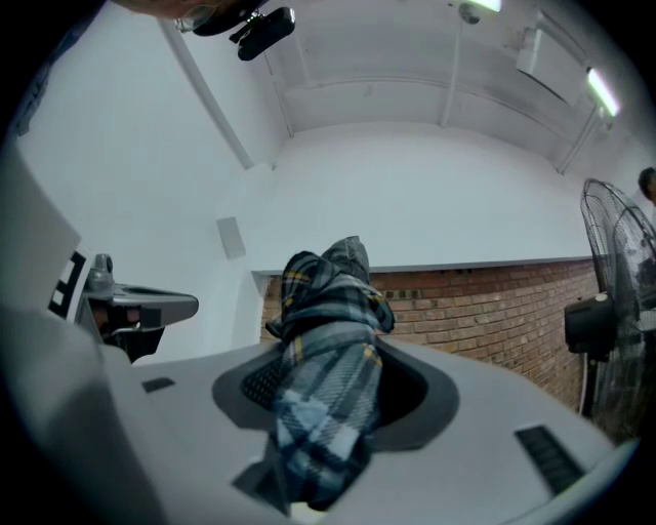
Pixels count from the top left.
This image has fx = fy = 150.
Prompt: Does the gap between the lens and pixel (399, 310) exceed 15 in? Write 1 for yes and 0 for no.
Response: 1

Prompt: If I'm looking through this camera, how far away is pixel (328, 172) in inches? No need to be exact.
Response: 42 in.

Prompt: Depth reading at pixel (220, 163) in inches? No need to be exact.
Response: 29 in.

Prompt: What depth would a depth sensor at the camera report for pixel (296, 165) in inches? No need to be exact.
Response: 46 in.

Prompt: How much farther than pixel (253, 255) is pixel (281, 133) from the camera in inches? No need to be exact.
Response: 17 in.

Prompt: What is the distance between the camera and pixel (473, 259) in inches? No need to be exact.
Response: 25 in.

Prompt: If I drew a straight line from pixel (281, 133) to pixel (328, 172), how long would it be in inches? No need to be exact.
Response: 35 in.

Prompt: If you measured straight from pixel (253, 255) to pixel (473, 259) with a ruler, what would you get in inches? No need to be exact.
Response: 48 in.

